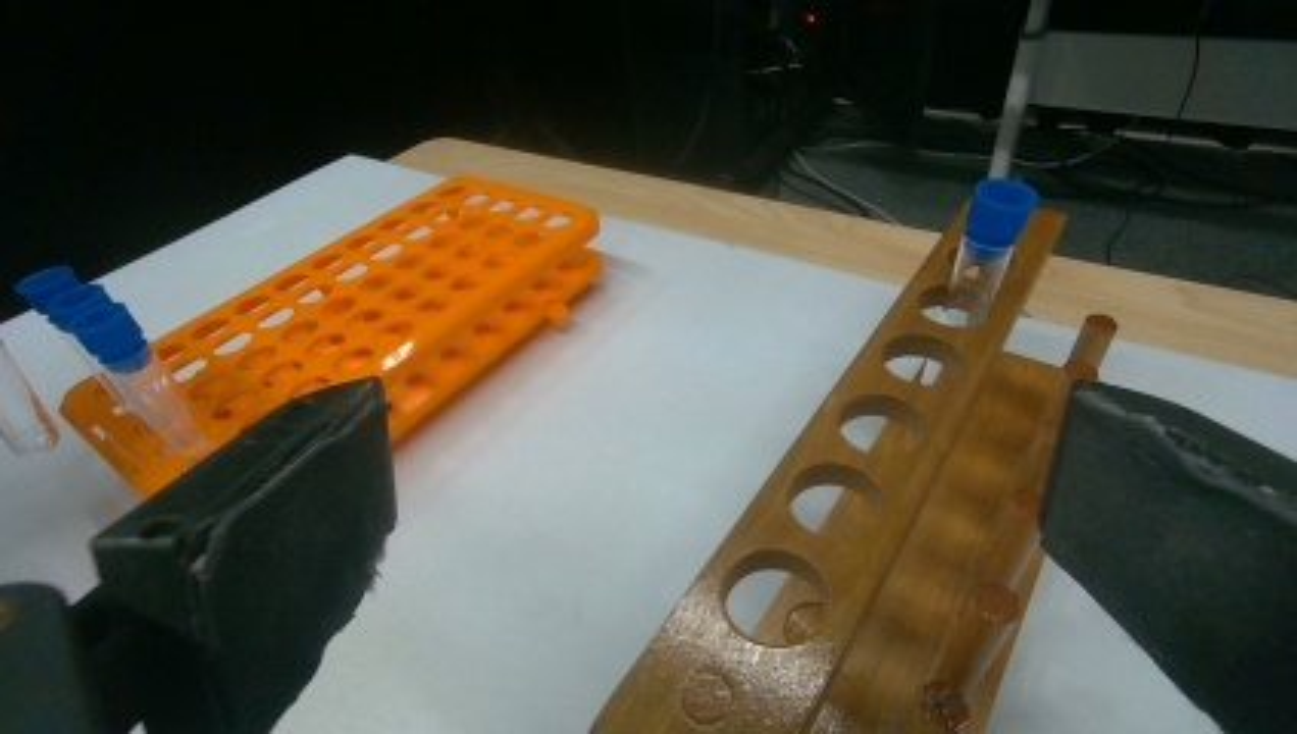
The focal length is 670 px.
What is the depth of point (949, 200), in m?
1.67
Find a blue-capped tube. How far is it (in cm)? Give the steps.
Location: (105, 328)
Endpoints: (121, 398), (164, 369)
Apparent size = √((164 − 121)² + (398 − 369)²) = 52 px
True size ≈ 1.7 cm
Distance = focal length × true size ÷ apparent size = 670 × 1.7 ÷ 52 = 21.9 cm
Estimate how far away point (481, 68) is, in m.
1.55
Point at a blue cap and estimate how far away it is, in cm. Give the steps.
Location: (1007, 200)
Endpoints: (981, 244), (1013, 182)
Apparent size = √((1013 − 981)² + (244 − 182)²) = 70 px
True size ≈ 2.0 cm
Distance = focal length × true size ÷ apparent size = 670 × 2.0 ÷ 70 = 19.1 cm
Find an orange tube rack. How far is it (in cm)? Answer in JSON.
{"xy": [411, 301], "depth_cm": 31.8}
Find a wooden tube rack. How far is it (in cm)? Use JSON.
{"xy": [894, 625], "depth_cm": 20.7}
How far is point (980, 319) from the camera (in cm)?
20.4
